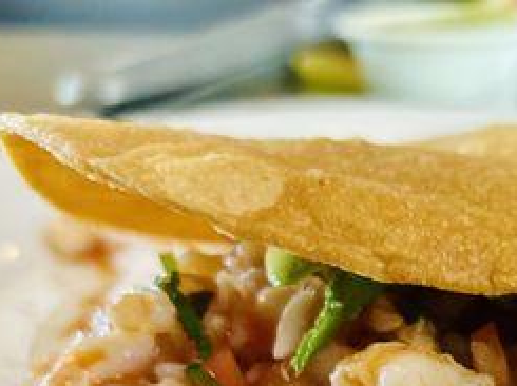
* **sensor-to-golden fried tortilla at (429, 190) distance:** 29 cm
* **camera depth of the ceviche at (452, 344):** 30 cm
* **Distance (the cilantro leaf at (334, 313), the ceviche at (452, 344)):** 2 cm
